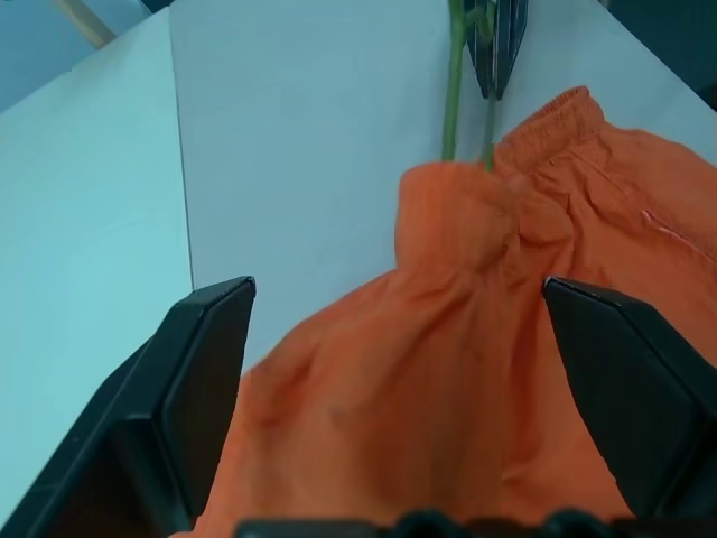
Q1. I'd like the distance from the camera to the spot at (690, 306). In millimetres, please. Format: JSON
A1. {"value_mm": 203}

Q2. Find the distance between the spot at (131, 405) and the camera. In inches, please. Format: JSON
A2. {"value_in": 2.4}

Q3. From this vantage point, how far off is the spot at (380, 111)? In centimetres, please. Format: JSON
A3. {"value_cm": 34.8}

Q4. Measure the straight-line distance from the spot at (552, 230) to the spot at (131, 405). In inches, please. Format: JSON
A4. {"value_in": 8.8}

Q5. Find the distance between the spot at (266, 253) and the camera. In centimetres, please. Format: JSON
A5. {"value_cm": 33.5}

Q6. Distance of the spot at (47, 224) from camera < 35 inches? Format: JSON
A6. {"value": true}

